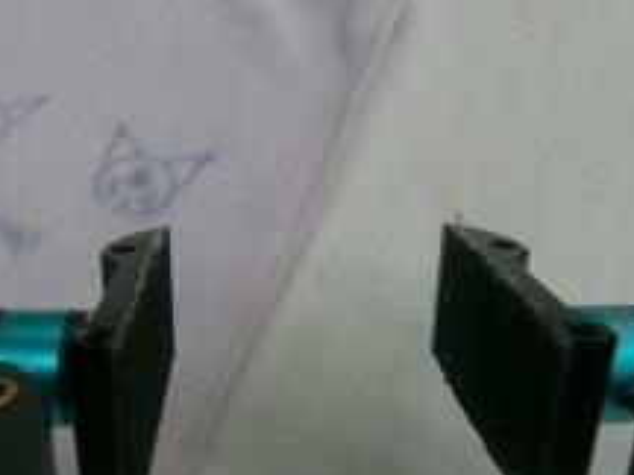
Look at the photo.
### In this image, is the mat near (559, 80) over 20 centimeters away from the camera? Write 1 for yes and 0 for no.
0

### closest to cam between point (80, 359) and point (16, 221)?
When point (80, 359) and point (16, 221) are compared by distance to the camera, the closer is point (80, 359).

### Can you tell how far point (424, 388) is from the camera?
The depth of point (424, 388) is 12.8 centimeters.

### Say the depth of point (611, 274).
Looking through the camera, point (611, 274) is about 14.2 centimeters away.

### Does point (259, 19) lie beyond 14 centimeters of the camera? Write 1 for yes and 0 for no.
1

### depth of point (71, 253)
The camera sees point (71, 253) at a depth of 14.4 centimeters.

